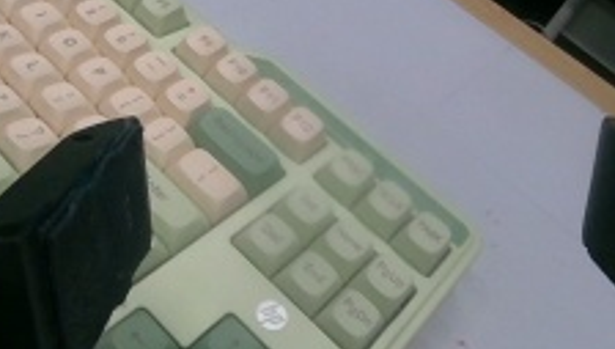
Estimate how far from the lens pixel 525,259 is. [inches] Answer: 11.5 inches
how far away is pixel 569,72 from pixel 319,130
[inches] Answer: 13.0 inches
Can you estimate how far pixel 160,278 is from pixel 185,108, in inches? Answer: 2.7 inches
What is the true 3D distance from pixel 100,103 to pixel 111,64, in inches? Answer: 0.7 inches
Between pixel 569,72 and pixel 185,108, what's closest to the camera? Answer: pixel 185,108
